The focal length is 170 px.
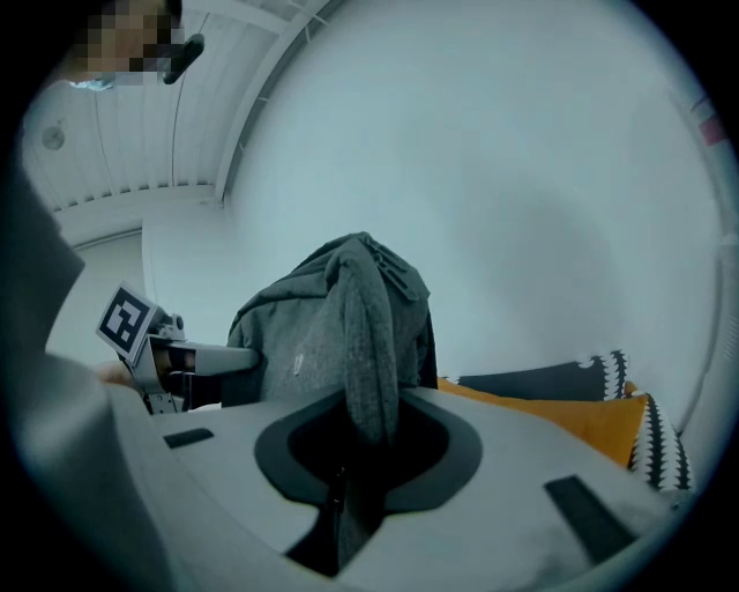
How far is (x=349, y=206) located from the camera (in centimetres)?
62.2

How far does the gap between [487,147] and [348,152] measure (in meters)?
0.489

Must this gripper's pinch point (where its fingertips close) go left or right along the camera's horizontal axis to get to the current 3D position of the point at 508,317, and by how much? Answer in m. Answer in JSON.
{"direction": "right", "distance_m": 0.377}

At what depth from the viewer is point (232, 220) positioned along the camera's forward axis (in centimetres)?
161.2

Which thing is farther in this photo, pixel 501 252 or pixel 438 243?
pixel 438 243

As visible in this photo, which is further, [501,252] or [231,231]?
[231,231]

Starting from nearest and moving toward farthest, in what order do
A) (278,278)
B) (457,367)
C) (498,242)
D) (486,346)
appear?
1. (498,242)
2. (486,346)
3. (457,367)
4. (278,278)

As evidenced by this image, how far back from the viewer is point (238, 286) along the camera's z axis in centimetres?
165.5

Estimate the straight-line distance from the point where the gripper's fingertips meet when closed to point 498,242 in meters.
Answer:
0.460

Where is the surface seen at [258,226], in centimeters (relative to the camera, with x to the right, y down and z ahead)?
(-88.2, -53.3, 117.6)

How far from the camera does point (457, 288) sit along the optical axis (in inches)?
18.33

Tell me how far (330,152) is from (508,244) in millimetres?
741

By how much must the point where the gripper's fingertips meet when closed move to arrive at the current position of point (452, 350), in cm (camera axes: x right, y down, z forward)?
(26.9, 13.1, 41.2)

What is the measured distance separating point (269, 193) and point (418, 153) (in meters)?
1.024

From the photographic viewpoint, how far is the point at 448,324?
0.507 m

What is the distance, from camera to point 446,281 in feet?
1.579

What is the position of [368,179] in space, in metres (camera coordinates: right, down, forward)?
(-0.006, -0.398, 0.544)

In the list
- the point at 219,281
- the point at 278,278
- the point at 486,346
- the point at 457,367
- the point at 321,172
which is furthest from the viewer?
the point at 219,281

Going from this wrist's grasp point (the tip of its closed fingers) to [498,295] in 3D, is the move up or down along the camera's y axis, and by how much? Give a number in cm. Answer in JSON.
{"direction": "up", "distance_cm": 4.9}

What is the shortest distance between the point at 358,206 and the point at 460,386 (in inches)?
26.91

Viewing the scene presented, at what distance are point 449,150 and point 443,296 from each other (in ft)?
1.367

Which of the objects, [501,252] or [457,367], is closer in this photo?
[501,252]

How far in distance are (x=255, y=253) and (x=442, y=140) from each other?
4.900 feet

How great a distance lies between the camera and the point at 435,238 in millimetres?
469

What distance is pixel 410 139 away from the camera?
0.420 m

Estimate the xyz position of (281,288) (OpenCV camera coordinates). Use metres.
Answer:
(-0.097, -0.006, 0.176)

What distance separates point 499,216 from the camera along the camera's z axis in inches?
13.92
